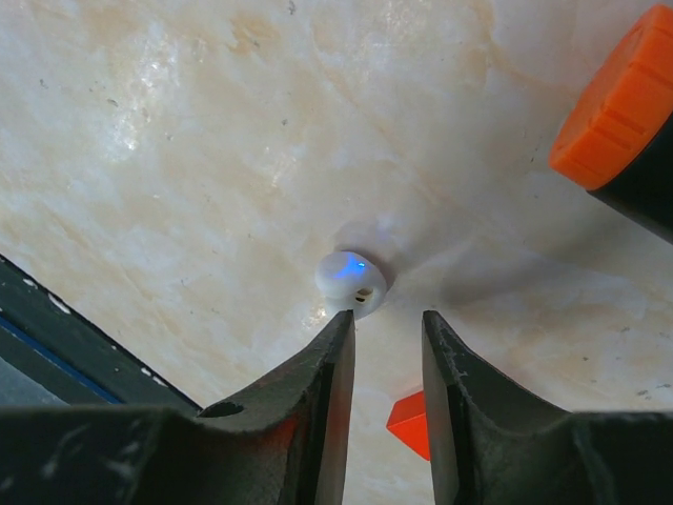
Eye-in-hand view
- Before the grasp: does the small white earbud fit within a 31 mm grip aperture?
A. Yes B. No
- A
